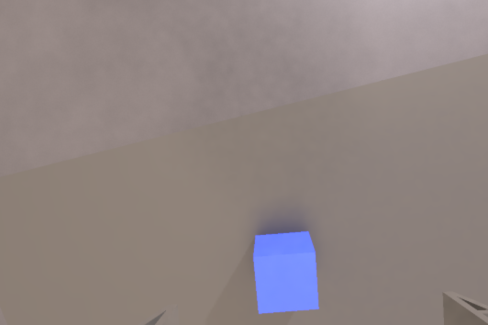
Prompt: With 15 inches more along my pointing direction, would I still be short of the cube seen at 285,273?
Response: no

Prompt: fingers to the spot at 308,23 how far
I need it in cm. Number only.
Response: 23.8

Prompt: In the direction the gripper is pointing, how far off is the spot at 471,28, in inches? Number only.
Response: 6.7

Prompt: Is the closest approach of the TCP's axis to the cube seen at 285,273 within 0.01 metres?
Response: no

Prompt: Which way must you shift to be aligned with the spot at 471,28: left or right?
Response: right

